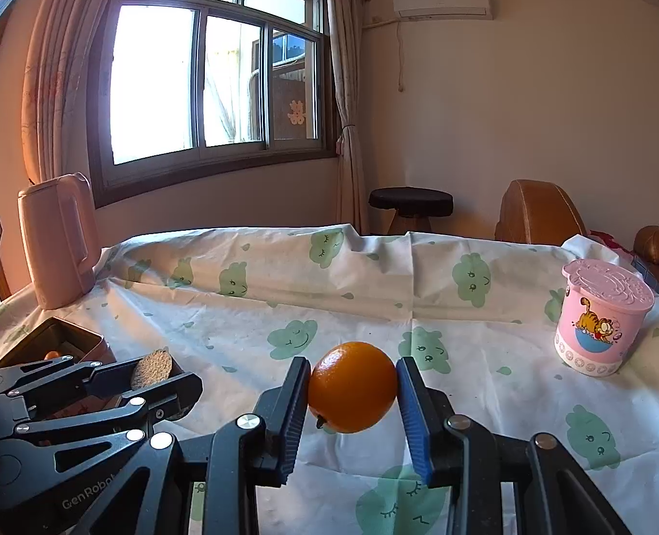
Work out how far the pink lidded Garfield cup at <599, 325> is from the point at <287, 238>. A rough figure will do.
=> 0.36 m
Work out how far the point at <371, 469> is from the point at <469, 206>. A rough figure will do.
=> 2.36 m
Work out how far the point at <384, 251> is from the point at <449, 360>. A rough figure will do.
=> 0.15 m
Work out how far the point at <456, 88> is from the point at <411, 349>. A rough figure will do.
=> 2.36 m
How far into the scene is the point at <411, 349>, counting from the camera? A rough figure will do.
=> Approximately 0.25 m.
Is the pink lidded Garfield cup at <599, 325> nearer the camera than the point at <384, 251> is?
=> Yes.
